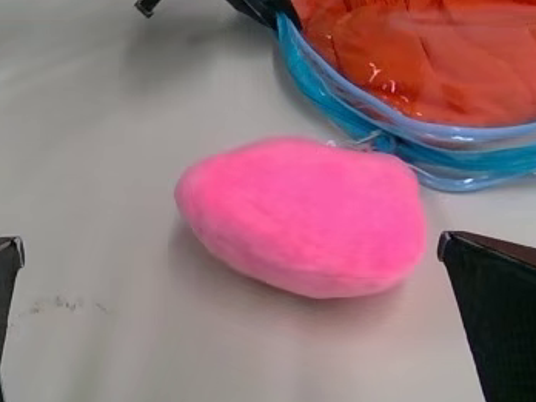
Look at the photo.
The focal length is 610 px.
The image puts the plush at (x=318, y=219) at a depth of 22.2 centimeters.
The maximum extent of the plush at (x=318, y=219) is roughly 9.5 centimeters.
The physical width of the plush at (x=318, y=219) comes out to 6.1 centimeters.
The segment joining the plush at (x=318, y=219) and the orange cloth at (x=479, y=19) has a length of 17.3 centimeters.
